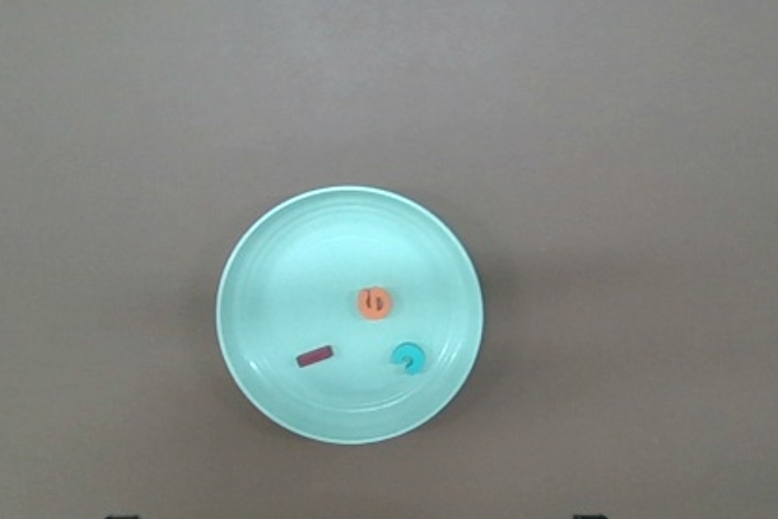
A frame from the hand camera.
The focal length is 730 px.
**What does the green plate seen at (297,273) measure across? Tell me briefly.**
Somewhere near 0.197 m.

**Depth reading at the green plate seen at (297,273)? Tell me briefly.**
0.550 m, roughly.

